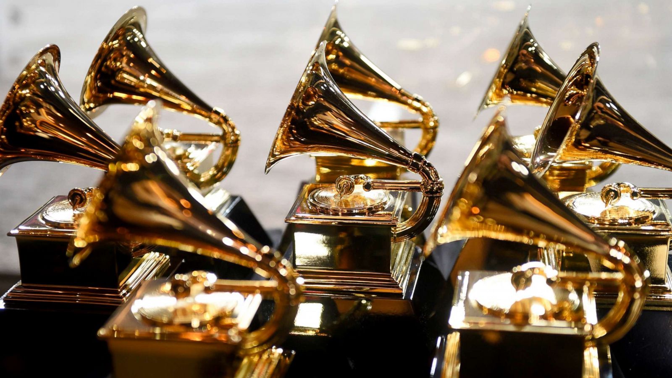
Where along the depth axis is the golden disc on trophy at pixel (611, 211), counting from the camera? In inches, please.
32 in
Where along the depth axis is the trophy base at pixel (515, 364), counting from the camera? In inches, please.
26 in
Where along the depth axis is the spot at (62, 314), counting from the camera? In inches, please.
32 in
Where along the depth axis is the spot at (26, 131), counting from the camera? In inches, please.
32 in
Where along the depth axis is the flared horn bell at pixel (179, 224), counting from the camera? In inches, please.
26 in
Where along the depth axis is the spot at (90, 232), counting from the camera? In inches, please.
27 in
